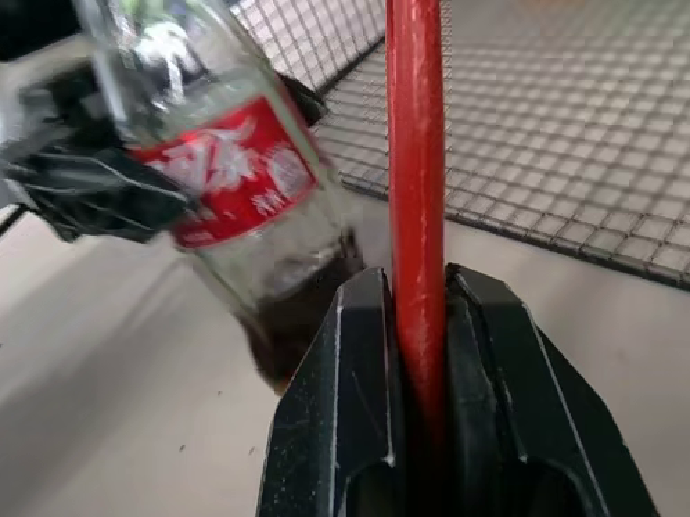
Measured point to point, the red bottle opener at 416,168 and the surface at 432,416 are 31 mm apart.
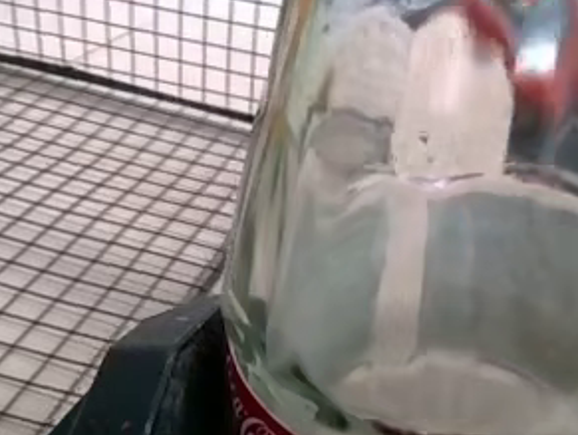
Measured point to point, the surface at 181,249 and the surface at 18,314 are 67 mm apart.
